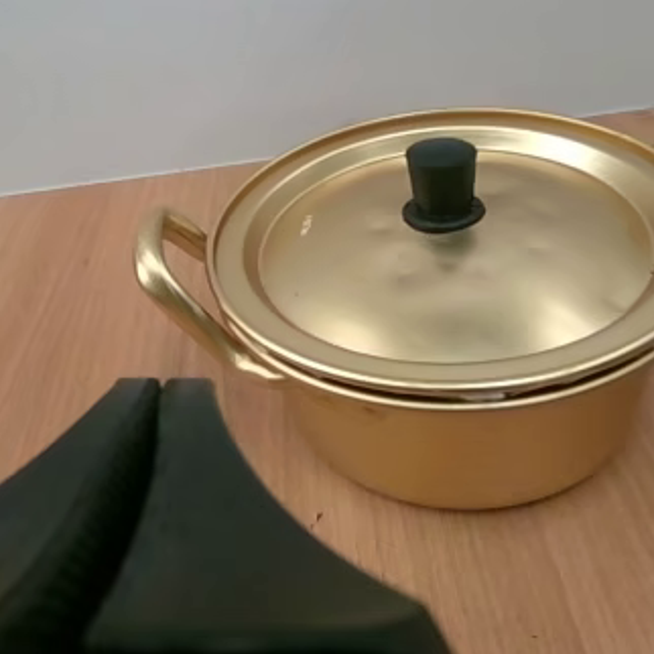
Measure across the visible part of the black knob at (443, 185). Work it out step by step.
Real span ≈ 3.2 cm
Edge pixels: (443, 137), (443, 232)
Span in pixels = 232 - 137 = 95 px
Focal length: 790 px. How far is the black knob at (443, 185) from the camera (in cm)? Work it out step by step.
Depth = focal length · real span / span in pixels = 790 · 3.2 / 95 = 26.6 cm
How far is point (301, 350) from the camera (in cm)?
23.3
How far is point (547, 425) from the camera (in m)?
0.221
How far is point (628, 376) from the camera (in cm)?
21.4
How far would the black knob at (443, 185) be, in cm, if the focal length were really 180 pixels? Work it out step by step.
Depth = focal length · real span / span in pixels = 180 · 3.2 / 95 = 6.1 cm
